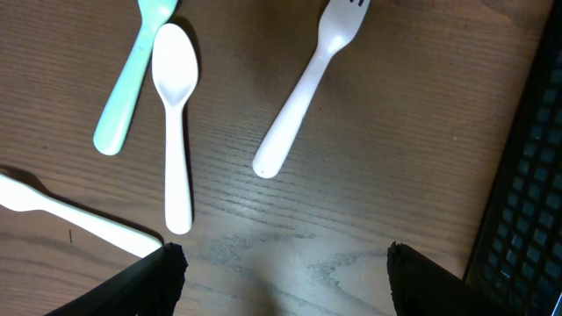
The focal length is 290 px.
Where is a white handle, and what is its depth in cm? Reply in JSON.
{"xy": [276, 145], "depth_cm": 21.6}
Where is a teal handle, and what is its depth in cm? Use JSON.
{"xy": [114, 123], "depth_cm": 21.2}
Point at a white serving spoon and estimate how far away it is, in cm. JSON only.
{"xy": [174, 60], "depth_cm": 19.7}
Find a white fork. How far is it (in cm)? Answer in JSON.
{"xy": [328, 47], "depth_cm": 19.4}
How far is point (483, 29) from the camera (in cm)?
19.5
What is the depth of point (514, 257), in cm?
19.7
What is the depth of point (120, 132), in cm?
21.5
